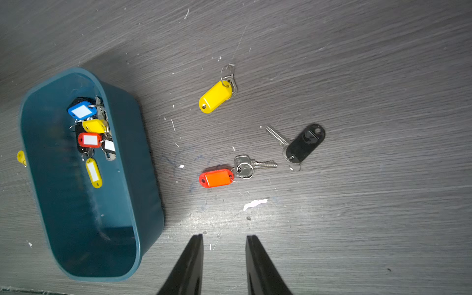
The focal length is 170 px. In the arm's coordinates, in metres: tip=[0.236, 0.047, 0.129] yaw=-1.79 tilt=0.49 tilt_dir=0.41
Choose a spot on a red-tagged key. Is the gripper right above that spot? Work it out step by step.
Red-tagged key: pixel (220, 177)
Where the gripper would land: (259, 183)
Error right in the image ≈ -0.051 m
Error up in the image ≈ 0.005 m
Image right, in the arm's axes = (cos(yaw), sin(yaw)) = (cos(-1.79), sin(-1.79)) = (-0.217, -0.976)
Image up, in the arm's axes = (-sin(yaw), cos(yaw)) = (0.976, -0.217)
Move = error right × image right + error up × image up = -0.051 × (-0.217, -0.976) + 0.005 × (0.976, -0.217) = (0.016, 0.049) m
Goal = tip + move = (0.236, 0.047) + (0.016, 0.049) = (0.252, 0.096) m
Distance to move = √(0.016² + 0.049²) = 0.052 m
Lined up (within 0.02 m)? 0.052 ≥ 0.02, so no
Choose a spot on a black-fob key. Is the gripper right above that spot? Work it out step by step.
Black-fob key: pixel (308, 139)
Where the gripper would land: (259, 183)
Error right in the image ≈ 0.055 m
Error up in the image ≈ 0.054 m
Image right, in the arm's axes = (cos(yaw), sin(yaw)) = (cos(-1.79), sin(-1.79)) = (-0.217, -0.976)
Image up, in the arm's axes = (-sin(yaw), cos(yaw)) = (0.976, -0.217)
Move = error right × image right + error up × image up = 0.055 × (-0.217, -0.976) + 0.054 × (0.976, -0.217) = (0.041, -0.065) m
Goal = tip + move = (0.236, 0.047) + (0.041, -0.065) = (0.277, -0.018) m
Distance to move = √(0.041² + (-0.065)²) = 0.077 m
Lined up (within 0.02 m)? 0.077 ≥ 0.02, so no
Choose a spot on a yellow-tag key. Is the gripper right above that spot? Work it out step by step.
Yellow-tag key: pixel (223, 90)
Where the gripper would land: (259, 183)
Error right in the image ≈ -0.045 m
Error up in the image ≈ 0.109 m
Image right, in the arm's axes = (cos(yaw), sin(yaw)) = (cos(-1.79), sin(-1.79)) = (-0.217, -0.976)
Image up, in the arm's axes = (-sin(yaw), cos(yaw)) = (0.976, -0.217)
Move = error right × image right + error up × image up = -0.045 × (-0.217, -0.976) + 0.109 × (0.976, -0.217) = (0.116, 0.020) m
Goal = tip + move = (0.236, 0.047) + (0.116, 0.020) = (0.352, 0.067) m
Distance to move = √(0.116² + 0.020²) = 0.118 m
Lined up (within 0.02 m)? 0.118 ≥ 0.02, so no
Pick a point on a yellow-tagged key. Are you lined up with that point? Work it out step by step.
Yellow-tagged key: pixel (92, 168)
Where the gripper would land: (259, 183)
Error right in the image ≈ -0.274 m
Error up in the image ≈ 0.005 m
Image right, in the arm's axes = (cos(yaw), sin(yaw)) = (cos(-1.79), sin(-1.79)) = (-0.217, -0.976)
Image up, in the arm's axes = (-sin(yaw), cos(yaw)) = (0.976, -0.217)
Move = error right × image right + error up × image up = -0.274 × (-0.217, -0.976) + 0.005 × (0.976, -0.217) = (0.064, 0.266) m
Goal = tip + move = (0.236, 0.047) + (0.064, 0.266) = (0.300, 0.313) m
Distance to move = √(0.064² + 0.266²) = 0.274 m
Lined up (within 0.02 m)? 0.274 ≥ 0.02, so no
